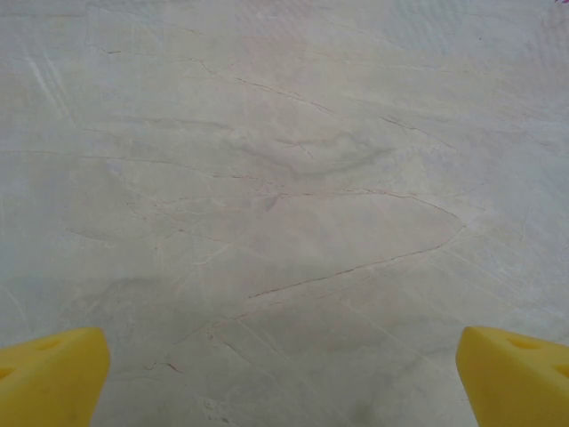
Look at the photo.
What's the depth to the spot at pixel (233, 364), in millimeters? around 136 millimeters
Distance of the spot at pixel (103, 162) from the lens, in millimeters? around 192 millimeters
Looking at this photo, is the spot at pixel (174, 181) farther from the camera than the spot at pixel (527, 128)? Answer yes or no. no
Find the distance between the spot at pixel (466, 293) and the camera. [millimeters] around 159 millimeters
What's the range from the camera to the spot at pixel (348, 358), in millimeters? around 139 millimeters
